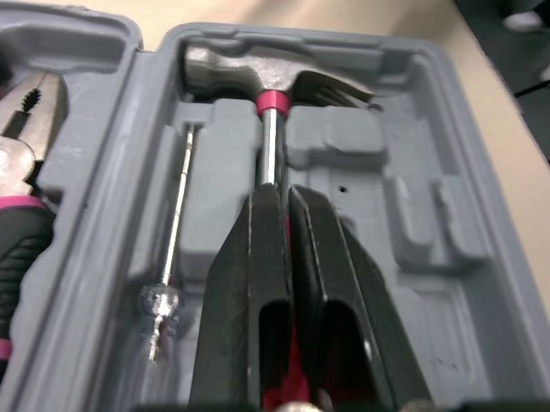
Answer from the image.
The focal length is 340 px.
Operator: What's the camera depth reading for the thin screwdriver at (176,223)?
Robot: 10.3cm
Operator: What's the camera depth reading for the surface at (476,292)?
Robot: 9.8cm
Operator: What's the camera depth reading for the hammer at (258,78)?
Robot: 13.2cm
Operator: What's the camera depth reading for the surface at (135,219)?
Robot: 10.0cm
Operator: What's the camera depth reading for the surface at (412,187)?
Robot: 11.4cm
